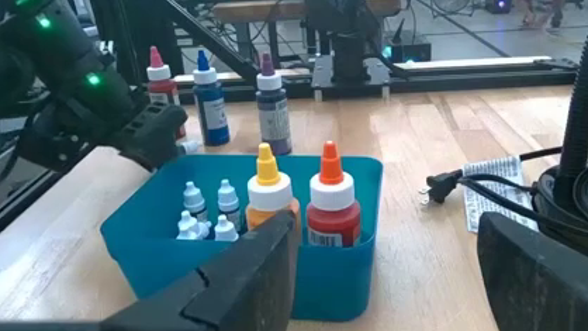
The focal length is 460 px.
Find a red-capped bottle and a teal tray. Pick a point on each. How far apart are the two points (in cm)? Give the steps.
Red-capped bottle: pixel (332, 211), depth ≈ 27.2 cm
Teal tray: pixel (156, 258), depth ≈ 28.5 cm
Gap across the image ≈ 11.4 cm
Depth gap = 28.5 - 27.2 = 1.3 cm
Straight-line distance = √(gap across the image² + depth gap²) = √(11.4² + 1.3²) = 11.5 cm
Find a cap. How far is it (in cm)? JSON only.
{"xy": [222, 227], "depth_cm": 35.7}
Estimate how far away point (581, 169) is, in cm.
37.8
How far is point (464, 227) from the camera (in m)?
0.398
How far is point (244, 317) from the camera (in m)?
0.069
